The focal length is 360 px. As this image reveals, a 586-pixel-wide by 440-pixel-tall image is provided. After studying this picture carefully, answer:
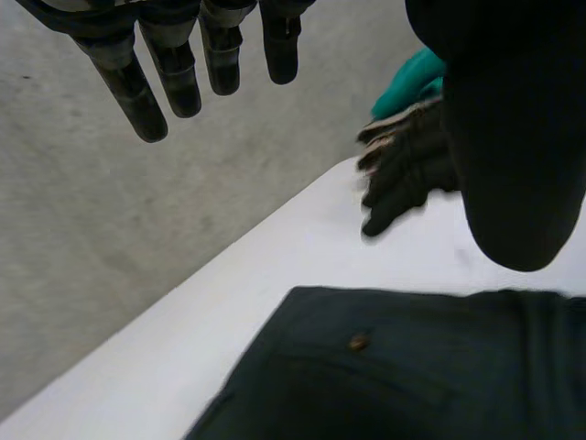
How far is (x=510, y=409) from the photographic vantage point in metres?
0.21

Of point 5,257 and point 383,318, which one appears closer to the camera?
point 383,318

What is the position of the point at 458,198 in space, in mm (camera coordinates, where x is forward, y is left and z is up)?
(508, -233, 35)

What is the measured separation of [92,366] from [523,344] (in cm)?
58.6

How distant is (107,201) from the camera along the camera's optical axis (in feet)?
2.05

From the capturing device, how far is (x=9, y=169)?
54.0 centimetres

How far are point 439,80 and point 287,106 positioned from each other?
431 millimetres

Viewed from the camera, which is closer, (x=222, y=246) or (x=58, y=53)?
(x=58, y=53)

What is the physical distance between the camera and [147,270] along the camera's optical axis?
670mm

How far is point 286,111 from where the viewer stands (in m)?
0.88

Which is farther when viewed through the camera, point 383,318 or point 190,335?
point 190,335

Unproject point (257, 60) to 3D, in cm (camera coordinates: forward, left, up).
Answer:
(82.8, 8.4, 37.7)

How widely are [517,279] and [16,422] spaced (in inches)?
26.34

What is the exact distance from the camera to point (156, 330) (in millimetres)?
566

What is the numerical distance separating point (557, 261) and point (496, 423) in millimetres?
186

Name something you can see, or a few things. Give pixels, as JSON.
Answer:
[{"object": "garment", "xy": [413, 368]}]

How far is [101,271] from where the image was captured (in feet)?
2.03

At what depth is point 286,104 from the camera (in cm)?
88.2
